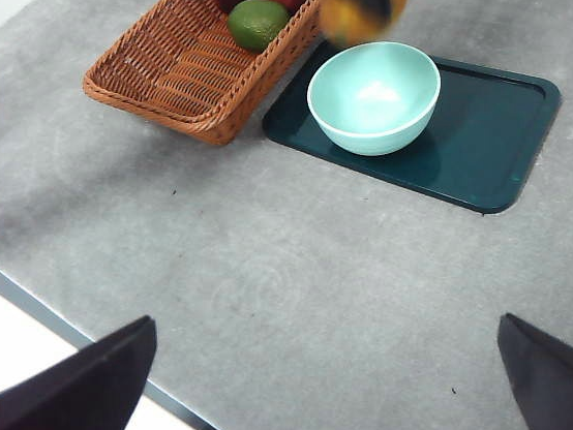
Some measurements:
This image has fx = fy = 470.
Quick one: lateral offset from the jaws to the bowl at column 372, row 95?
[A] left 46 mm
[B] right 46 mm
[B] right 46 mm
How big is the sideways gap from the hand to the orange fruit at column 352, row 13, and which way?
right 16 mm
Where along the depth axis is the plate at column 484, row 147, counting from the camera?
[A] 163 mm
[B] 431 mm
[C] 265 mm
[B] 431 mm
the depth at the bowl at column 372, row 95?
[A] 471 mm
[B] 910 mm
[A] 471 mm
Compute the up-down displacement of the orange fruit at column 352, row 13 from the gripper's pointing axis in the gripper's own frame.
[A] up 86 mm
[B] down 86 mm
[A] up 86 mm
